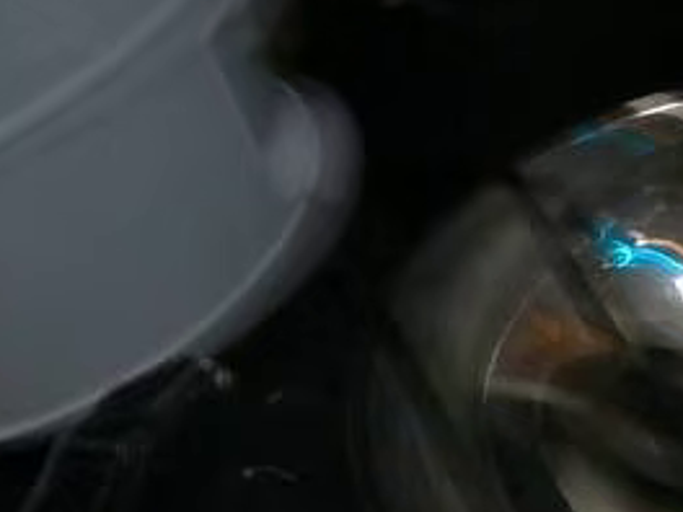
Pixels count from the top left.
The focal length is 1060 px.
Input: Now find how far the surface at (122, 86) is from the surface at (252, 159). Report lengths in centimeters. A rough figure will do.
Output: 7
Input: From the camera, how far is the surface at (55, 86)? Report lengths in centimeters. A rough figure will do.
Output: 32
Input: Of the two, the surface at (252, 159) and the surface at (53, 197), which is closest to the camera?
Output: surface at (53, 197)
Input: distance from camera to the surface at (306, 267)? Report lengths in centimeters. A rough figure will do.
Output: 40
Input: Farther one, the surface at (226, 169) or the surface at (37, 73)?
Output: surface at (226, 169)
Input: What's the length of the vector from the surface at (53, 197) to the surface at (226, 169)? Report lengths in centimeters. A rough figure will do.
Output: 6
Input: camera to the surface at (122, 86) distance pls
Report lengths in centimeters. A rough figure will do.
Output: 34
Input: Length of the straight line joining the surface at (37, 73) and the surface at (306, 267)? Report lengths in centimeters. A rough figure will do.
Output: 13
